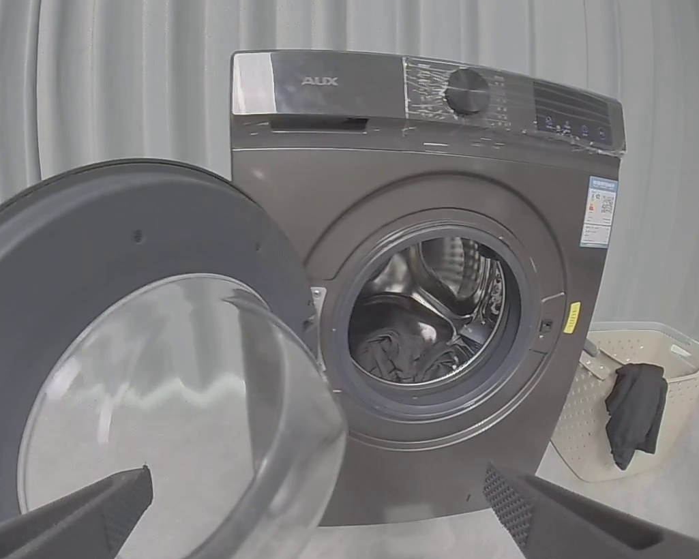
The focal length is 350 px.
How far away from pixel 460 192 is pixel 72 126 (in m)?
1.007

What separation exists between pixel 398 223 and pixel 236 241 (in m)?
0.252

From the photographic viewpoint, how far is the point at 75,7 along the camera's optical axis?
0.656 metres

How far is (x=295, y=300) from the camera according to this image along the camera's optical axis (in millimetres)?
402

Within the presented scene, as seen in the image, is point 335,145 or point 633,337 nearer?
point 335,145

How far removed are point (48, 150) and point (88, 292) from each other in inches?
37.63

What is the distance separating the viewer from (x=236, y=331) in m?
0.313

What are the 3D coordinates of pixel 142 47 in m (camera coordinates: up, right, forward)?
(0.641, -0.544, 0.761)

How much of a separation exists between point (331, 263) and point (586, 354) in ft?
2.323

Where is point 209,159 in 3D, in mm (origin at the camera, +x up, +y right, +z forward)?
(342, -390, 923)

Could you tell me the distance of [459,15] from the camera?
85.7 centimetres

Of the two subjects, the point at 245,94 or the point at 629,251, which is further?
the point at 629,251

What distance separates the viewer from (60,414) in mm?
163

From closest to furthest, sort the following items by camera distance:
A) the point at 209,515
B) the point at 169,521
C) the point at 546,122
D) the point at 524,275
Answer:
the point at 169,521 → the point at 209,515 → the point at 546,122 → the point at 524,275

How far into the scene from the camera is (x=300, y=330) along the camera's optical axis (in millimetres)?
422

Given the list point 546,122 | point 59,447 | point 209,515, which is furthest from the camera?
point 546,122

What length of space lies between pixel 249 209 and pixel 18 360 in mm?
217

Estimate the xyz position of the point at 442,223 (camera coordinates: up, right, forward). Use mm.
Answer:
(78, 130, 488)

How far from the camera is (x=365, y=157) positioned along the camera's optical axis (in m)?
0.441

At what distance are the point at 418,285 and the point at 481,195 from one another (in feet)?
1.222

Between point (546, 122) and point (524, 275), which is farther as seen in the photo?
point (524, 275)

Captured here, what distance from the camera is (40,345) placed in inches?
6.00

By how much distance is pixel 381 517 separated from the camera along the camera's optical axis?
64.1cm
